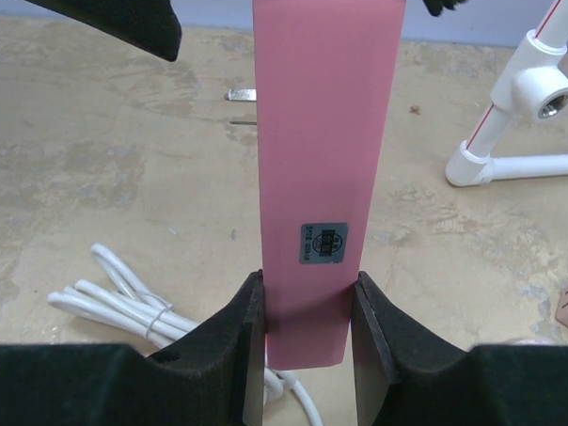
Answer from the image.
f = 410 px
In camera coordinates, the spot at pixel <78, 261> has a depth of 35cm.
As for the spot at pixel <510, 150> and the spot at pixel <210, 8>, the farther away is the spot at pixel <210, 8>.
A straight line from the spot at pixel <499, 108> to the spot at pixel <553, 43> would be 7cm long.
